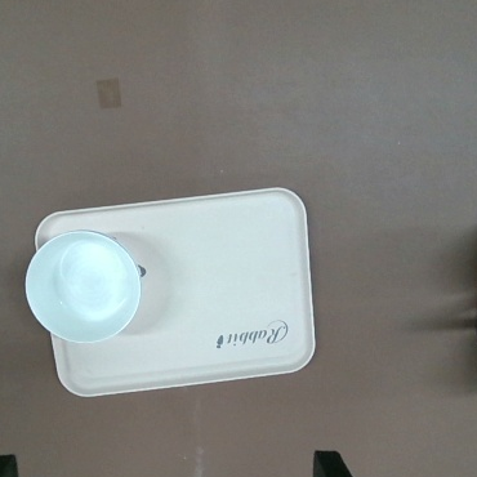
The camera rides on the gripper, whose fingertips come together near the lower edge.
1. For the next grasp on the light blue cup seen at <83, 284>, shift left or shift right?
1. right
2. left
2. left
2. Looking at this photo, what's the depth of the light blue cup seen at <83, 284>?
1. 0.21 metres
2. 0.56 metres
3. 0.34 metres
2. 0.56 metres
